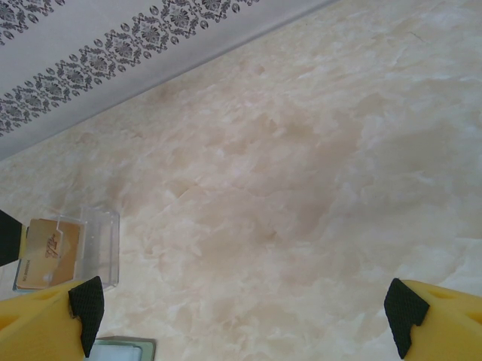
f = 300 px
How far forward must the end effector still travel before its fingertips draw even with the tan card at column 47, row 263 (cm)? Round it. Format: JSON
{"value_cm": 20}
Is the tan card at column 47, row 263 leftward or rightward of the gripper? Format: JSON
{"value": "left"}
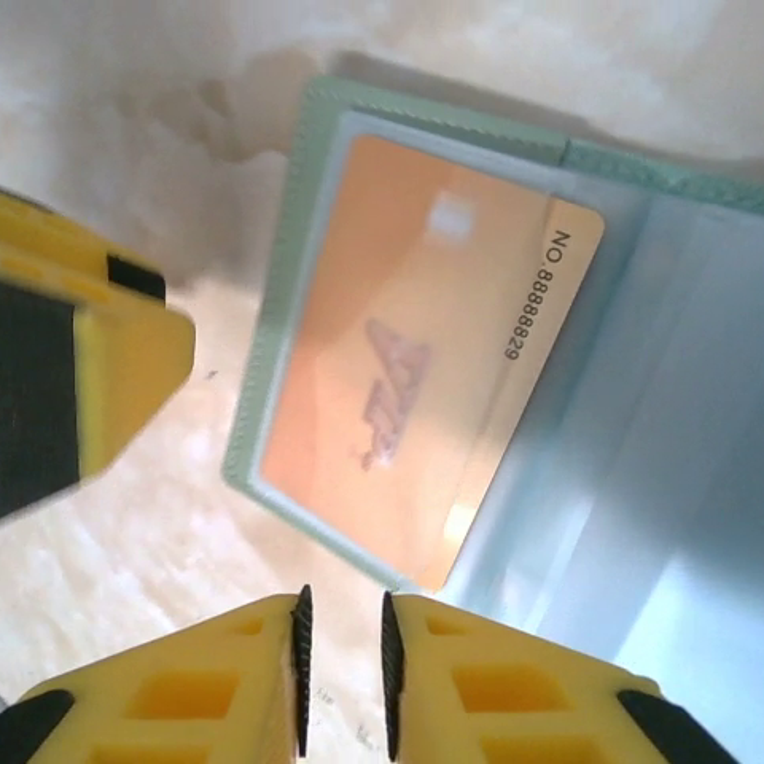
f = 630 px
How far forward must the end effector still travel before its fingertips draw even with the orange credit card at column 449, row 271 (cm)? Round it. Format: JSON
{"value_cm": 6}
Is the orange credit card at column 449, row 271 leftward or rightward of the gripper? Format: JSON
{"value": "right"}
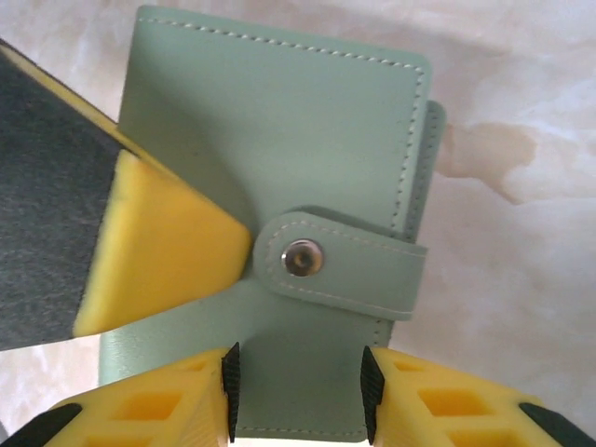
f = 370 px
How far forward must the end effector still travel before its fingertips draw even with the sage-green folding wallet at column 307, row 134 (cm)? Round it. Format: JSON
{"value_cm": 2}
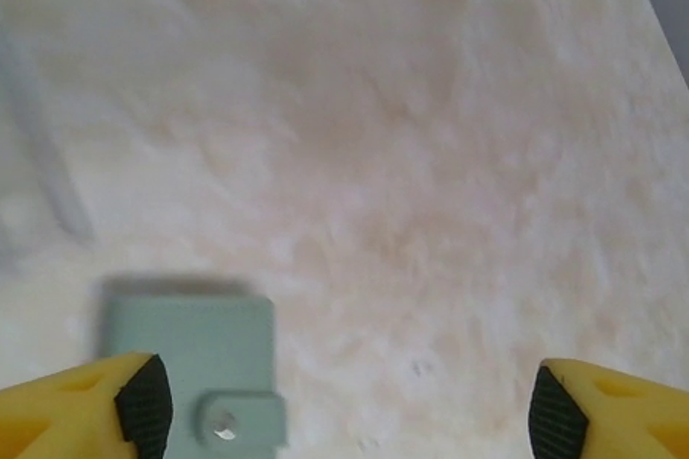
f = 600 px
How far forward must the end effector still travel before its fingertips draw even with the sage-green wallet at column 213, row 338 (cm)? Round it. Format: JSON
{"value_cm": 13}
